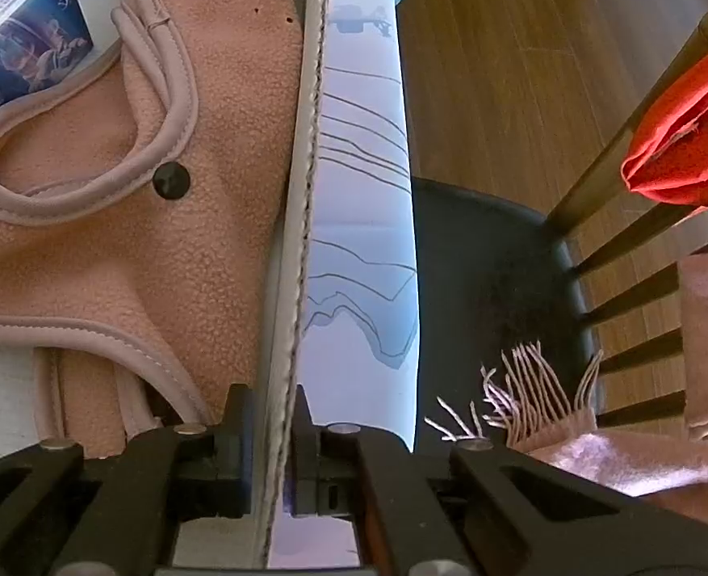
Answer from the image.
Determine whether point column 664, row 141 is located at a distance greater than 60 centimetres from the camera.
No
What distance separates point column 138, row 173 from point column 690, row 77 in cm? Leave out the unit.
37.2
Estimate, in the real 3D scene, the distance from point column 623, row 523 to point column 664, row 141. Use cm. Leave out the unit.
39.1
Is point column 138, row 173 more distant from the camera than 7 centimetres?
Yes
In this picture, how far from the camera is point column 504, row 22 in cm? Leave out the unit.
123.1
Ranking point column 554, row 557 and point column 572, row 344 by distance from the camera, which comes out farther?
point column 572, row 344
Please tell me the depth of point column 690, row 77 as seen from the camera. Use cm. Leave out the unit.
35.4
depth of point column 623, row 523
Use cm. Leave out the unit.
6.5
